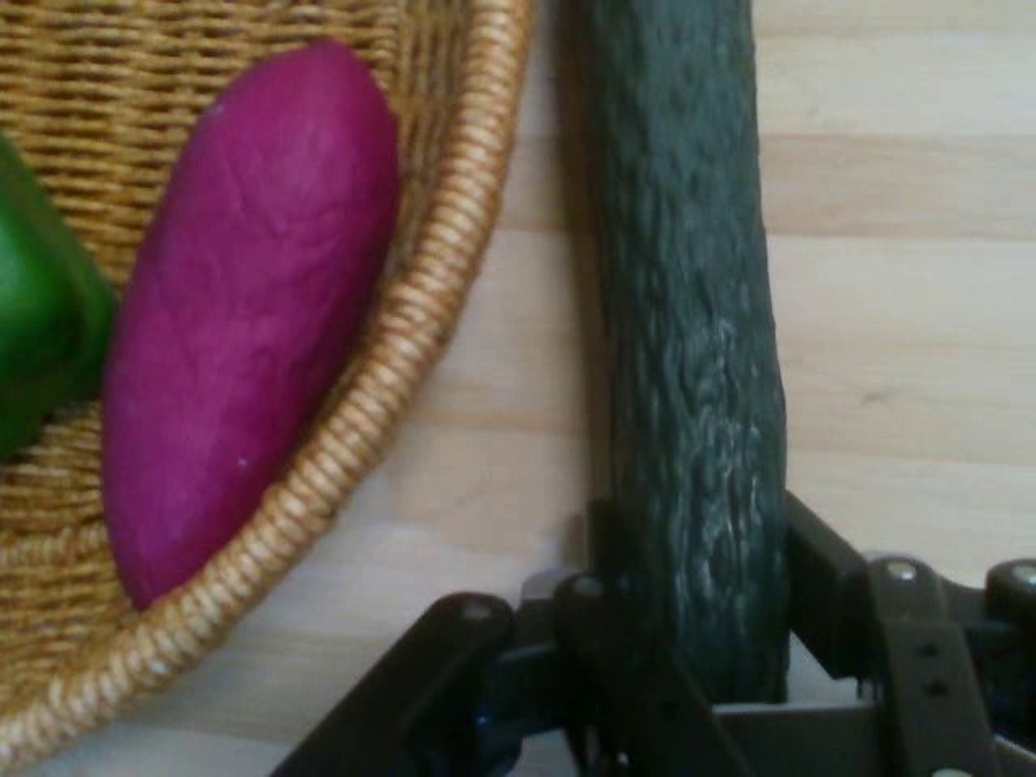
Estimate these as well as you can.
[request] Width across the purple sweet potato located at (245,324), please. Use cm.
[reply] 4.3 cm
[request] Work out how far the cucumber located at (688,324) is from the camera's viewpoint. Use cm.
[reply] 16.7 cm
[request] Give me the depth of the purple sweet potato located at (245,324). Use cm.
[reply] 18.5 cm
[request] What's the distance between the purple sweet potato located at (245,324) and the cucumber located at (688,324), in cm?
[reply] 8.2 cm
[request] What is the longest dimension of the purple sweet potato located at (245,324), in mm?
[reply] 113 mm
